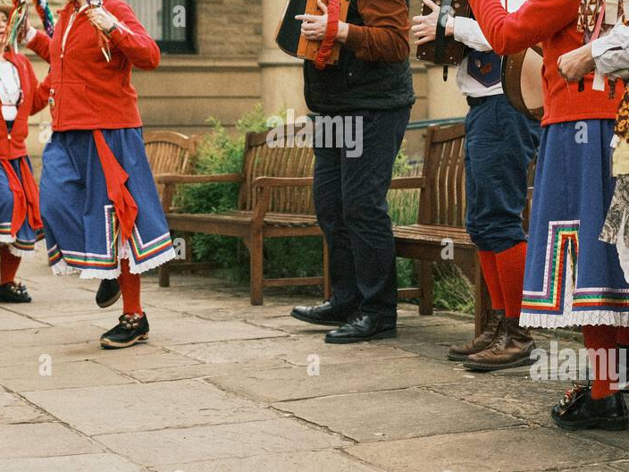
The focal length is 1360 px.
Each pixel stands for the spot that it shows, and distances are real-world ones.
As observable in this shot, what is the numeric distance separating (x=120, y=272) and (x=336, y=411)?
1.88 metres

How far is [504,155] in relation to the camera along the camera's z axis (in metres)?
6.12

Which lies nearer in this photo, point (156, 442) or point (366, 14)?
point (156, 442)

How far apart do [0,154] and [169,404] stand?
4.15 m

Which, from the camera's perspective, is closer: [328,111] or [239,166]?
[328,111]

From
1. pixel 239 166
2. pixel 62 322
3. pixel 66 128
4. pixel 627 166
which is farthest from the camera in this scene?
pixel 239 166

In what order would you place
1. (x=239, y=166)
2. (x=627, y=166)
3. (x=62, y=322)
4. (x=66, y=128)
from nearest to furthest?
(x=627, y=166)
(x=66, y=128)
(x=62, y=322)
(x=239, y=166)

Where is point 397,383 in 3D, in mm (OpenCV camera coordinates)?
(350, 626, 5807)

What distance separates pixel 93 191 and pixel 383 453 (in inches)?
103

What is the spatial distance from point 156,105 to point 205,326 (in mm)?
11314

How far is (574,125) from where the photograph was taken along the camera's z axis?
4804 mm

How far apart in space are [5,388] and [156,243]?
1201 millimetres

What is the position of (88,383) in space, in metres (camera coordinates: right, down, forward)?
(-0.98, 0.64, 5.98)

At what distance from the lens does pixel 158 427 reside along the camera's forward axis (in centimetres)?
506

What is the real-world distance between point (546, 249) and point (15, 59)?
5661mm

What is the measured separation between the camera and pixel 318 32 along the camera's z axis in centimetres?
667

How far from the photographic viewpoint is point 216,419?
5.19m

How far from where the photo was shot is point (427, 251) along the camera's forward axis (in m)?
7.03

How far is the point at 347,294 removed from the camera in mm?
7451

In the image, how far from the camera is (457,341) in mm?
6957

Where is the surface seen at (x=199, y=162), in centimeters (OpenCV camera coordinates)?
(-90, -58, 1064)

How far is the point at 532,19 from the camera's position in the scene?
15.7 ft

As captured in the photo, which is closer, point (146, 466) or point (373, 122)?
point (146, 466)
